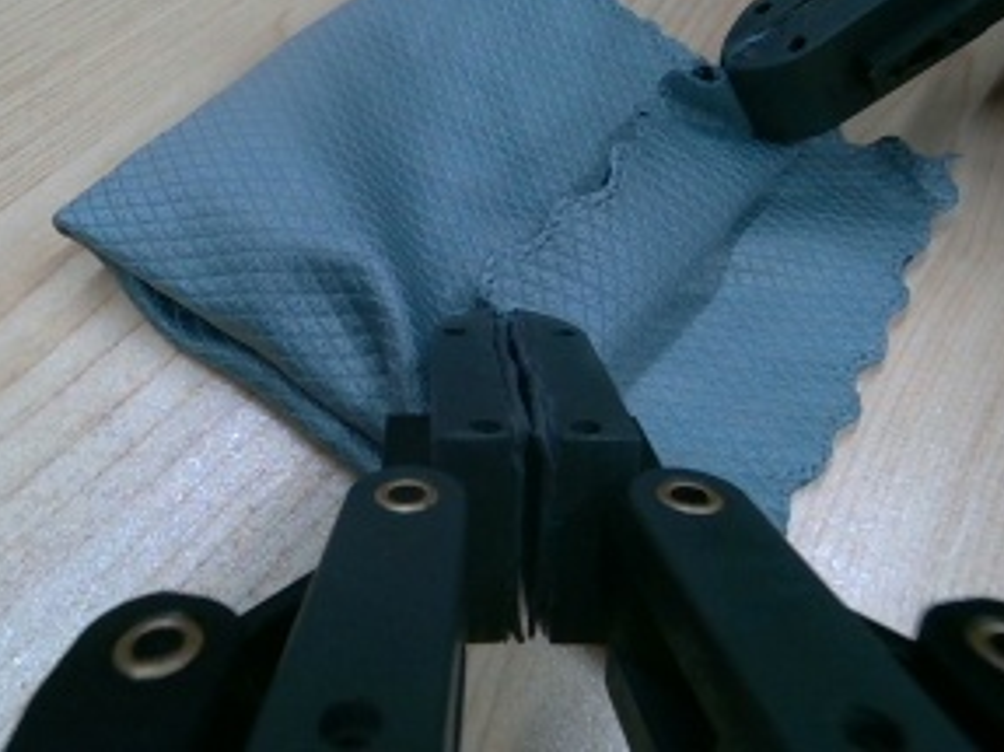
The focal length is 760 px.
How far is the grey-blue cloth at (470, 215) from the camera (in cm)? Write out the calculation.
Physical size ~ 11.4 cm
Edge pixels: (240, 85), (840, 424)
Size in pixels = sqrt((840 - 240)**2 + (424 - 85)**2) = 689 px
Distance = focal length * physical size / size in pixels = 760 * 11.4 / 689 = 12.6 cm
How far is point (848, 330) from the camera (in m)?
0.137
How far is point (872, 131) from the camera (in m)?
0.166
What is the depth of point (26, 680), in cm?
10.1
